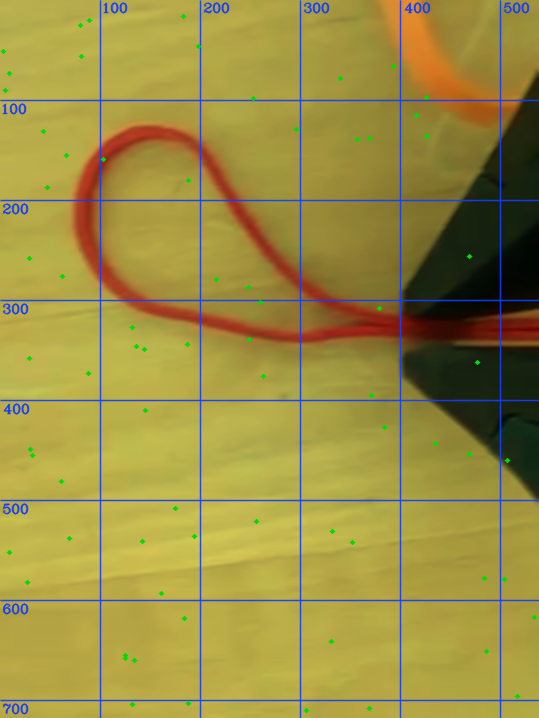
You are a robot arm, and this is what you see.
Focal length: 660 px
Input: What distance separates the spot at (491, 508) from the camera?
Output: Approx. 4.3 inches
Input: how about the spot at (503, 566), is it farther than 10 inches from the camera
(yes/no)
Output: No
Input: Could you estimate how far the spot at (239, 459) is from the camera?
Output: Approx. 4.4 inches
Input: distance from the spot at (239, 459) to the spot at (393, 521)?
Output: Approx. 1.1 inches
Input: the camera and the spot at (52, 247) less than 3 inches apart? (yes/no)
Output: No
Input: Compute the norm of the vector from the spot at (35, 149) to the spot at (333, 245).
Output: Approx. 2.0 inches
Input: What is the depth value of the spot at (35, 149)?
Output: Approx. 4.4 inches
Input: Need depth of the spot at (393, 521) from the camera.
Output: Approx. 4.4 inches
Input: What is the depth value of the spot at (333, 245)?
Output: Approx. 4.3 inches
